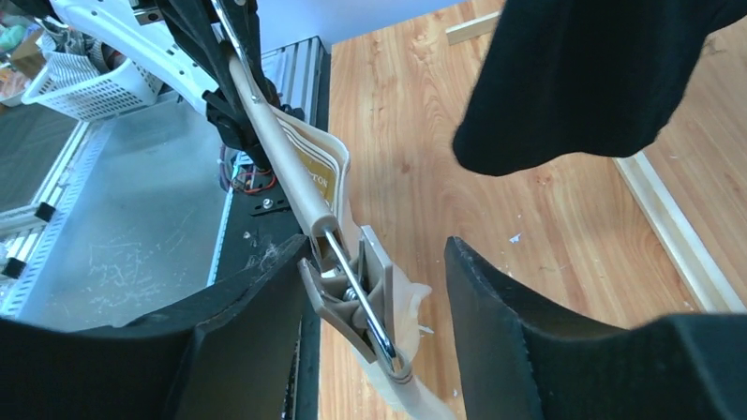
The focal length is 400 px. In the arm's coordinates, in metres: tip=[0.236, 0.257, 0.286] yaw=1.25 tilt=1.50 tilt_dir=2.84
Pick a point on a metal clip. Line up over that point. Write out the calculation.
Metal clip: pixel (361, 298)
Going straight down, the gripper lands at: (377, 245)
Gap right in the picture ≈ -0.002 m
Gap up in the picture ≈ -0.023 m
Picture right, in the arm's axes = (cos(yaw), sin(yaw)) = (cos(1.25), sin(1.25)) = (0.315, 0.949)
Picture up, in the arm's axes = (-sin(yaw), cos(yaw)) = (-0.949, 0.315)
Move = gap right * picture right + gap up * picture up = -0.002 * (0.315, 0.949) + (-0.023) * (-0.949, 0.315) = (0.021, -0.009) m
Goal = tip + move = (0.236, 0.257) + (0.021, -0.009) = (0.257, 0.248) m
Length of the move = sqrt(0.021^2 + (-0.009)^2) = 0.023 m
Lined up before the move (within 0.02 m)? 0.023 >= 0.02, so no
